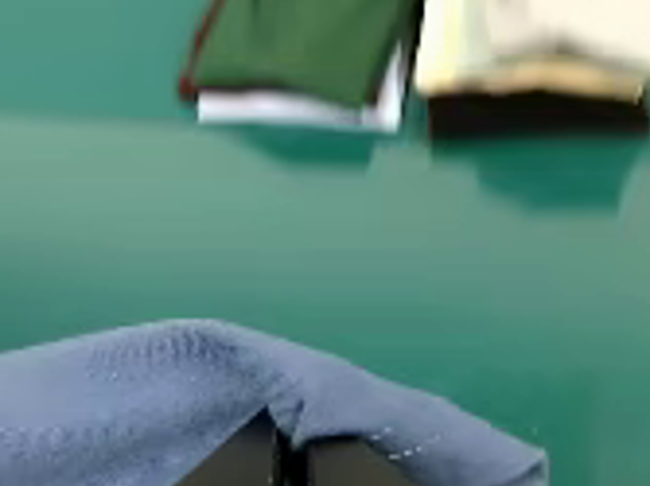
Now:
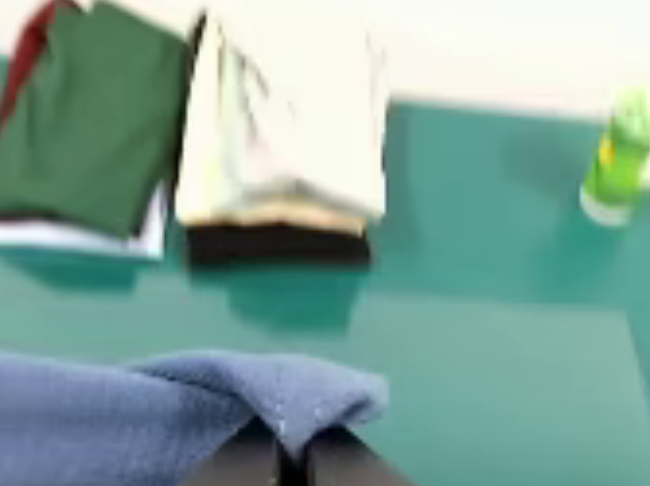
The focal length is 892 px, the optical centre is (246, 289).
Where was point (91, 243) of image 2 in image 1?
[320, 116]
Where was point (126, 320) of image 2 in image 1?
[357, 203]
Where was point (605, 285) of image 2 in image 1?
out of view
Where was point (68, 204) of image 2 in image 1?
[295, 74]
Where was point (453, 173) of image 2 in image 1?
out of view
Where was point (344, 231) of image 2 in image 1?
[618, 97]
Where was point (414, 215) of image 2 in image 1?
out of view
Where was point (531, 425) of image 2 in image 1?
out of view
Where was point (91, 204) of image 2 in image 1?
[320, 73]
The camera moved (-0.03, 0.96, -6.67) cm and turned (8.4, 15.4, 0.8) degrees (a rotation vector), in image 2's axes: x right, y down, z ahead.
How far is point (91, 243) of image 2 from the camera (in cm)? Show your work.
In image 1: (320, 116)
Lens distortion: small
With the camera's turn undone = (320, 116) rotated by (-8.4, -15.4, -0.8) degrees = (77, 249)
Shift in x = 77 - 91 = -14 px
Pixels from centre = 77 - 246 = -169 px
Depth = (focal length * move right - pixels from centre * move ahead) / shift = (892 * (-0.03) - (-169) * (-6.67)) / (-14) = (-26.76 - 1127.23) / (-14) = -1153.99 / (-14) = 82.4 cm
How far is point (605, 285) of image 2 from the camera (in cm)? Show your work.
In image 1: out of view, so can't triangulate
Depth by eye ≈ 89.9 cm
